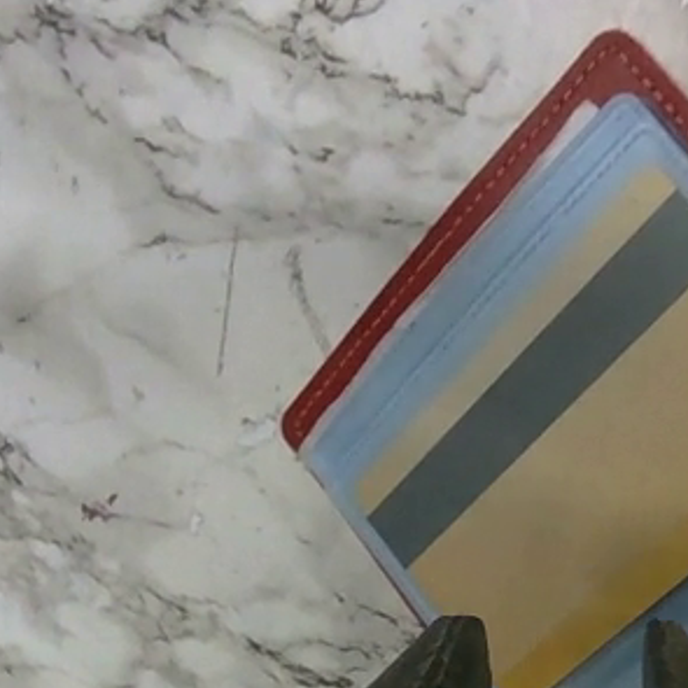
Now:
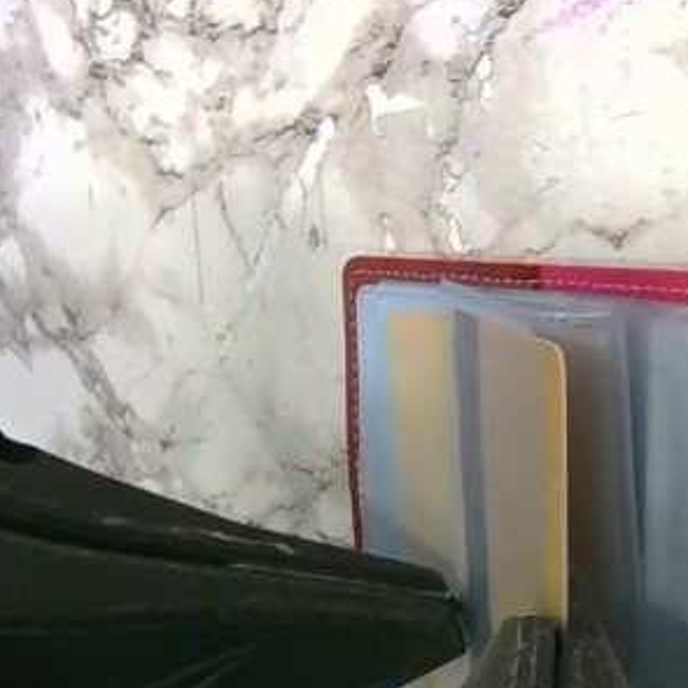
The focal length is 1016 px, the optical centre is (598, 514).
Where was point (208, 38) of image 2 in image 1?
[320, 69]
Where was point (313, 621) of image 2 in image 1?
moved
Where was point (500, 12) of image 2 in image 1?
out of view
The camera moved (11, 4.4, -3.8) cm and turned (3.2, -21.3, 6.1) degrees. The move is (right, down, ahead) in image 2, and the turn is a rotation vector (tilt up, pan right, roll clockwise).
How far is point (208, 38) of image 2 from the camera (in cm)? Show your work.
Same point in image 1: (320, 69)
Lens distortion: small
Without the rotation = (320, 69) rotated by (-3.2, 21.3, -6.1) degrees = (666, 161)
Disparity in x = 666 - 208 = 458 px
Pixels from centre = 666 - 598 = 68 px
Depth = (focal length * move right - pixels from centre * move ahead) / disparity = (1016 * 11 - 68 * (-3.8)) / 458 = (11176 - (-258.4)) / 458 = 11434.4 / 458 = 25.0 cm
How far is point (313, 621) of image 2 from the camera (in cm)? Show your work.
Same point in image 1: it moved, so can't triangulate
Depth ≈ 16.7 cm
